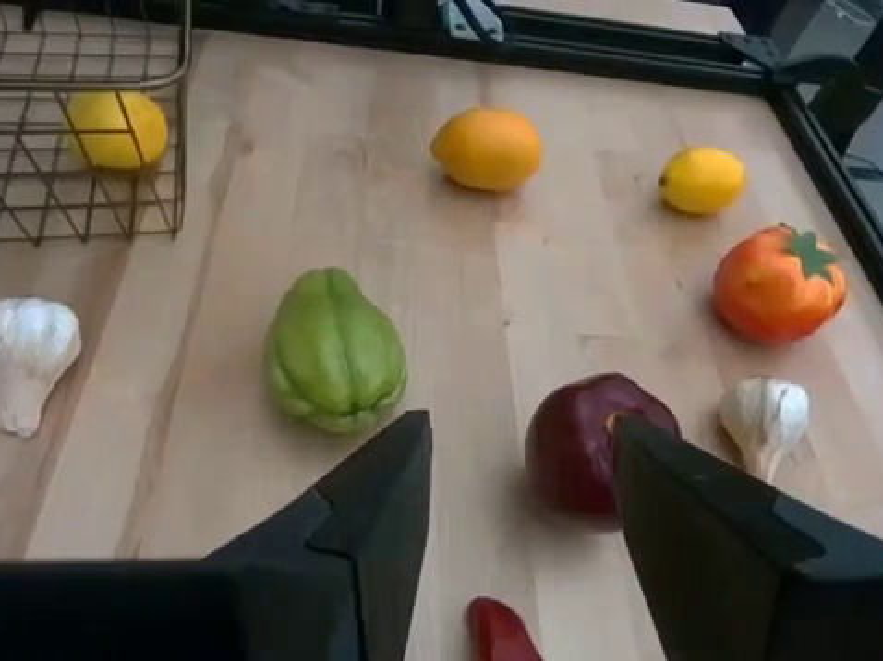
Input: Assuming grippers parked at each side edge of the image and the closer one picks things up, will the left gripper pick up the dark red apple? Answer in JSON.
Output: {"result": "no"}
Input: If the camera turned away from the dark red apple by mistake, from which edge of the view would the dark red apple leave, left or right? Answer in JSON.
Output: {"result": "right"}
